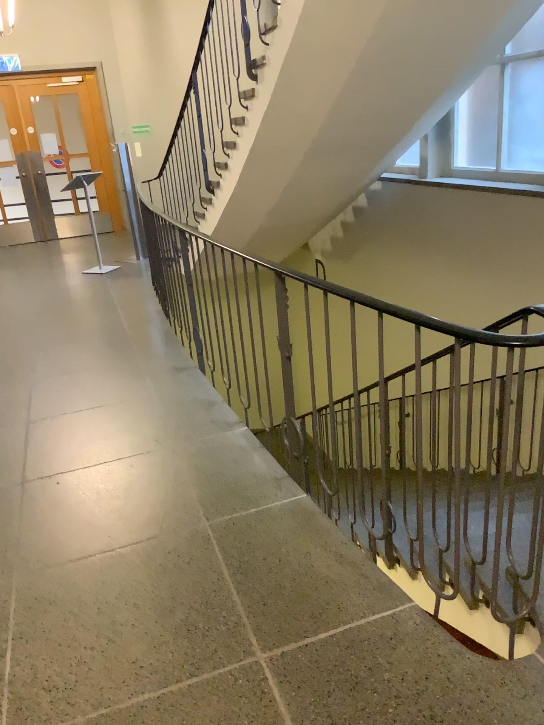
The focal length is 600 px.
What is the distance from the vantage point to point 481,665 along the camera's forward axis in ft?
5.25

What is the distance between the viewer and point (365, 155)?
4.71m

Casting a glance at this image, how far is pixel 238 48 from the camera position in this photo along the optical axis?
13.9 feet

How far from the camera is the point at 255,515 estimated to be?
2.31 meters

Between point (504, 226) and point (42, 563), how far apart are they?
3892mm

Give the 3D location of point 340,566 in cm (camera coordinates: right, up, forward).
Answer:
(23, -71, 200)

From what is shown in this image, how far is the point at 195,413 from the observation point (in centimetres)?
320

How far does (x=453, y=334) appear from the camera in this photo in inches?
60.9

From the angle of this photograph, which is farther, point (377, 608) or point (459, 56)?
point (459, 56)

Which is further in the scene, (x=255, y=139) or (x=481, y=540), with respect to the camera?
(x=255, y=139)

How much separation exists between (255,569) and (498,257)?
3.50 m

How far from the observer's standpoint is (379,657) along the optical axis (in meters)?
1.65

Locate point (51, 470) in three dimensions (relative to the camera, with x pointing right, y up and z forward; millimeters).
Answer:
(-1012, -533, 2771)

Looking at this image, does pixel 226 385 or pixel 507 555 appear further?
pixel 226 385

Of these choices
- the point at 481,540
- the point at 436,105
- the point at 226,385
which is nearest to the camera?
the point at 481,540

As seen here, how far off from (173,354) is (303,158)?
5.89 ft

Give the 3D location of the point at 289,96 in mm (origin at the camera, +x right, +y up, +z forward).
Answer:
(116, 1647, 3834)

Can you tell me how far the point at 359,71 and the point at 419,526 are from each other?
2.66 m

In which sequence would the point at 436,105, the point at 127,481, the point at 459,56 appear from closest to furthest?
the point at 127,481 < the point at 459,56 < the point at 436,105

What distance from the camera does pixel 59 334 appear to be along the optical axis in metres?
4.68

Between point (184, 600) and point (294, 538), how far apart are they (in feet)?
1.49

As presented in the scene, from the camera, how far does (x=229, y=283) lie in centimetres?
291

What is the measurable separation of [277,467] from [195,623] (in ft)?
3.04
